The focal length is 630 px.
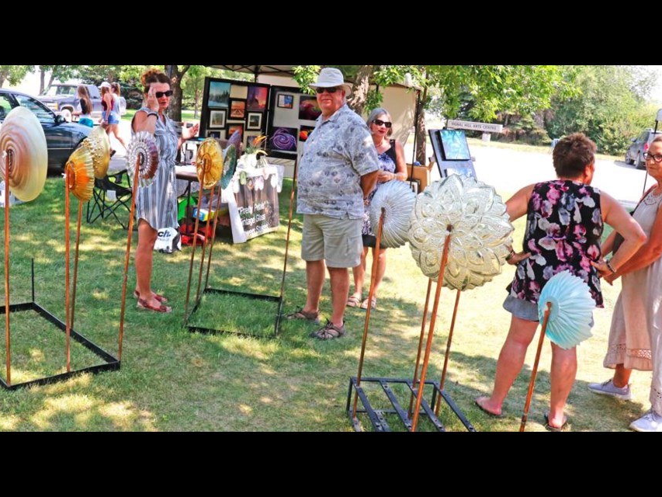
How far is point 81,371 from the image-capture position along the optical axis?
3463mm

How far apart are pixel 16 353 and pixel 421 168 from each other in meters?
7.05

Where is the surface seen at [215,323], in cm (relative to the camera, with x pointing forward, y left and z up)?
(447, 82, -53)

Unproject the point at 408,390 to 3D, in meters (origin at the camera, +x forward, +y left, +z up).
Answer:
(3.81, -0.47, -0.86)

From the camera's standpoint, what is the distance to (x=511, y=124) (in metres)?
38.0

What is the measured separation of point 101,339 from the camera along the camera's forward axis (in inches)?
158

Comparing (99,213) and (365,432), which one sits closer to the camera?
(365,432)

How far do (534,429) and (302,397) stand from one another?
1271mm

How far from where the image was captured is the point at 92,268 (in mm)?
5481

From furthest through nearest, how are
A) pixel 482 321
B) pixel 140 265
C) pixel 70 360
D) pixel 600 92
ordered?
pixel 600 92, pixel 482 321, pixel 140 265, pixel 70 360

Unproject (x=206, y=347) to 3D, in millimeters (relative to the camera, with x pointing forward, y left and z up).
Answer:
(4035, 798, -636)

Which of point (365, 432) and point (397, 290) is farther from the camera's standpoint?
point (397, 290)

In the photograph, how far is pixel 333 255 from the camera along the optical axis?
427 centimetres

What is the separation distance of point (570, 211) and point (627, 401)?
162 cm

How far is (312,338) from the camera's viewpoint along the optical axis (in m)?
4.37

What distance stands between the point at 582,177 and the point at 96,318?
10.6 feet

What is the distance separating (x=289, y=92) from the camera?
1050cm

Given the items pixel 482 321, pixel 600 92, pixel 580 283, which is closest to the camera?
pixel 580 283

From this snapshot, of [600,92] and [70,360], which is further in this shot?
[600,92]

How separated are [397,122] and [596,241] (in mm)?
9175

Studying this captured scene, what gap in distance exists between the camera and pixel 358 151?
4048mm

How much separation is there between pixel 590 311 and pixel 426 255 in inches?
25.8

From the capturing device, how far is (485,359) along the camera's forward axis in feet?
14.4
